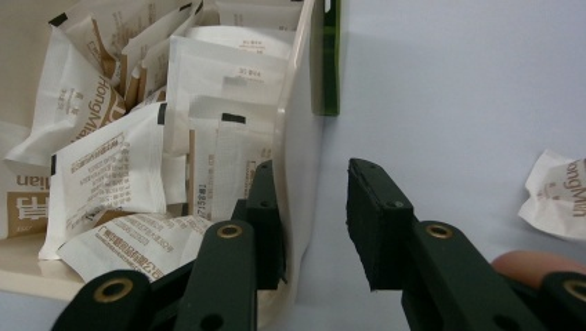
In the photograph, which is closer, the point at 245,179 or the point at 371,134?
the point at 245,179

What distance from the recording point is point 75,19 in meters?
0.143

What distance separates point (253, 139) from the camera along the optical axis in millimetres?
115

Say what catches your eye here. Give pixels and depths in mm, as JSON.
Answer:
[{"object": "sachets", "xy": [111, 166], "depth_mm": 112}, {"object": "sachet", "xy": [560, 197], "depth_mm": 147}]

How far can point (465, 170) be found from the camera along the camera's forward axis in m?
0.175

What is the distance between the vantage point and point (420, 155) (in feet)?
0.605

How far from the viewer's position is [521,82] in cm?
21.5

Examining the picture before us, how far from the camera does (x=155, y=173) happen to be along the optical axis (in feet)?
0.370

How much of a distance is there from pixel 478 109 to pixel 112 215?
221 mm

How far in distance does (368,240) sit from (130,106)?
0.148 meters

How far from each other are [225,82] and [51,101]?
0.081m

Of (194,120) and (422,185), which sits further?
(422,185)

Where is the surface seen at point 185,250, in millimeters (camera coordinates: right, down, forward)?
(-29, 23, 80)

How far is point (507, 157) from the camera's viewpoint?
6.95 inches

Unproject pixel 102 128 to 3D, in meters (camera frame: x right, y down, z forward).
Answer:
(-0.079, -0.015, 0.125)

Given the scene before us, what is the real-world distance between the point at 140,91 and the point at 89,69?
0.024 meters

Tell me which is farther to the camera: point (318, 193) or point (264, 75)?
point (318, 193)

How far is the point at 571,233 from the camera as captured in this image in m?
0.132
